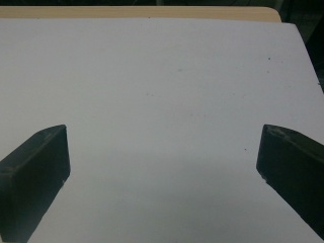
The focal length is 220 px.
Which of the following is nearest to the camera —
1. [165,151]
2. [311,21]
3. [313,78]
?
[165,151]

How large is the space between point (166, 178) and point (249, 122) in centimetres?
9.1

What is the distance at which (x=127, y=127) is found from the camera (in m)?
0.203

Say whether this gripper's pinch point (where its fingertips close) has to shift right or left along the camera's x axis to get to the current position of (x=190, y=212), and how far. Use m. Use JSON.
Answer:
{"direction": "right", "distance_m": 0.021}

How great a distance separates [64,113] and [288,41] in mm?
273

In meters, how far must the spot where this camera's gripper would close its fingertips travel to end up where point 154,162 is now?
0.071

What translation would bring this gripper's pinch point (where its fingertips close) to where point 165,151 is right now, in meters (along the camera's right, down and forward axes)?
(0.004, 0.019, 0.072)

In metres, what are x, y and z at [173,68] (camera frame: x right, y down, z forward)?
(0.013, -0.061, 0.255)

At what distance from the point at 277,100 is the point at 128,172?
0.506 ft

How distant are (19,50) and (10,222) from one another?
1.048ft

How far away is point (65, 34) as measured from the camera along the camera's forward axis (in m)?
0.319

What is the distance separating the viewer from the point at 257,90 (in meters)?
0.227

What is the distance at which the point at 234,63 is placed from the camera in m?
0.257

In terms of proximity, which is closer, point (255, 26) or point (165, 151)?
point (165, 151)

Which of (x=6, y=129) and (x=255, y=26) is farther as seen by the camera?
(x=255, y=26)

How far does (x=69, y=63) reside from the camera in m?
0.272

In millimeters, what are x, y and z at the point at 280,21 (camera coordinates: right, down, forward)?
(177, -151, 347)

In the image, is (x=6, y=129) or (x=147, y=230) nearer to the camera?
(x=147, y=230)

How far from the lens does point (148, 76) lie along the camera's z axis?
248 millimetres

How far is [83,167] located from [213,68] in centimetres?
17.3

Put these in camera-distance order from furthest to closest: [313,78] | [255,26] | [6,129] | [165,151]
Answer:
[255,26]
[313,78]
[6,129]
[165,151]

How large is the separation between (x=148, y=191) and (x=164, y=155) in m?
0.033

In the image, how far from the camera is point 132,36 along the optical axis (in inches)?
11.96

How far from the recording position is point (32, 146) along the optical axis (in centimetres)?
7.2

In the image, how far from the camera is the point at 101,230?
146 mm

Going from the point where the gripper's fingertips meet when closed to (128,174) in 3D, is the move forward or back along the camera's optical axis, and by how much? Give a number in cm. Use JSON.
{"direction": "forward", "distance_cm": 5.9}

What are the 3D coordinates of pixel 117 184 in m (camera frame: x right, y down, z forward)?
(-0.034, 0.049, 0.167)
